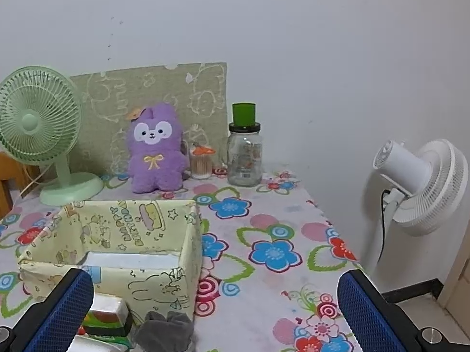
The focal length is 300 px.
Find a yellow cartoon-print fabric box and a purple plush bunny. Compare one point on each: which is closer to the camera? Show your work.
Yellow cartoon-print fabric box: at (133, 228), depth ≈ 41.0 cm
Purple plush bunny: at (154, 137), depth ≈ 66.3 cm
Comparison: 41.0 < 66.3
Closer to the camera: yellow cartoon-print fabric box
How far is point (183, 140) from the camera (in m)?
0.72
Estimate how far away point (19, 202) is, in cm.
63.6
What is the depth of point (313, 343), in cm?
27.9
